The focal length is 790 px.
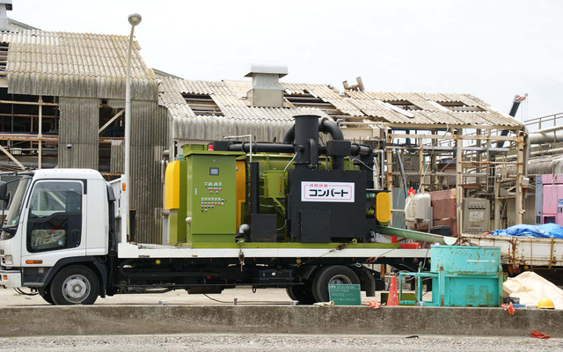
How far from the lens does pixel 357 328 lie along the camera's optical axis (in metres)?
12.5

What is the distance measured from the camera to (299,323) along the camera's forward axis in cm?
1238

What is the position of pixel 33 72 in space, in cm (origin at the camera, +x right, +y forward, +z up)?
(-838, 2673, 350)

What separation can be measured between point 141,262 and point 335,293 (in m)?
3.95

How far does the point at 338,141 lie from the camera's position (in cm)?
1683

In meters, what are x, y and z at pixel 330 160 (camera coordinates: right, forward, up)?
(1.06, 17.08, 0.33)

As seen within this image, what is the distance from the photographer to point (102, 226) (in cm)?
1526

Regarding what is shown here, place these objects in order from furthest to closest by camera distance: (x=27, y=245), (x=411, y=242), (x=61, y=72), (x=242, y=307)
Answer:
(x=61, y=72) → (x=411, y=242) → (x=27, y=245) → (x=242, y=307)

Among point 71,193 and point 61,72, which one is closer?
point 71,193

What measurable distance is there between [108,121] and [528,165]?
16.3 m

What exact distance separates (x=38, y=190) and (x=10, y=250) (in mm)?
1218

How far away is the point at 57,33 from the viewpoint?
105ft

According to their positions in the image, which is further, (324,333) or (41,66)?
(41,66)

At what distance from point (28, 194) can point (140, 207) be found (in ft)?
40.7

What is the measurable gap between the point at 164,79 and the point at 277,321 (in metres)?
20.9

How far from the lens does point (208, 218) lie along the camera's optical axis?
1577cm

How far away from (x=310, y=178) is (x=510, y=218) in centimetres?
1543

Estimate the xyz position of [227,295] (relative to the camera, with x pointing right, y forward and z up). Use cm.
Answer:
(-144, 2103, -317)

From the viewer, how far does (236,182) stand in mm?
16453

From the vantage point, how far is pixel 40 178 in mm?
14914

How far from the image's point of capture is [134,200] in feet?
89.0

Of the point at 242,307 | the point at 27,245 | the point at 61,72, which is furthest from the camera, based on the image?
the point at 61,72
